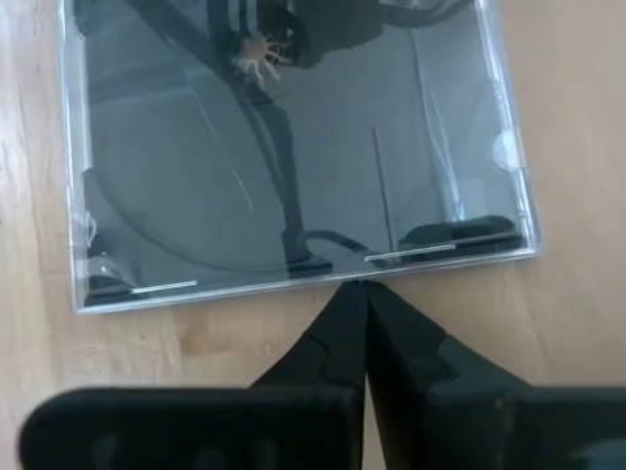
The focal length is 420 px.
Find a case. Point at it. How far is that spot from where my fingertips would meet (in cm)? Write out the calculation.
Where the fingertips would meet: at (365, 303), depth ≈ 10.9 cm
Case: at (295, 152), depth ≈ 11.2 cm
Ahead = object depth - fingertip depth = 11.2 - 10.9 = 0.3 cm
Right of the fingertips ≈ -1.8 cm
Down from the fingertips ≈ -4.0 cm
Straight-line distance = √(ahead² + right² + down²) = √(0.3² + (-1.8)² + (-4.0)²) = 4.4 cm
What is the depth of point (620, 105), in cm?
9.8
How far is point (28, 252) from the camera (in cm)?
13.1
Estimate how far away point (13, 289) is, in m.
0.13
